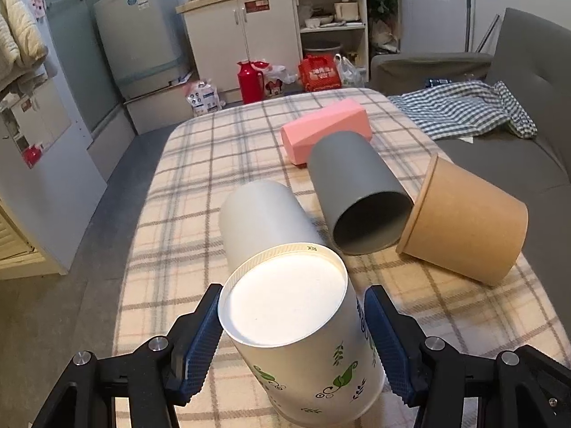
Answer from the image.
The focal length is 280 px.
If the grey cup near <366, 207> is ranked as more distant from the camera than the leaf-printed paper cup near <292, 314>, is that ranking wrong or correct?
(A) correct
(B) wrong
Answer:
A
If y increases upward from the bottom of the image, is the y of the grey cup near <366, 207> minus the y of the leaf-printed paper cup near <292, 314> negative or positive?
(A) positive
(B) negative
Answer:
A
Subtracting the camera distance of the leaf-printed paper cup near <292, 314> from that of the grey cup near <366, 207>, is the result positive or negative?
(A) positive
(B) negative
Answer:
A
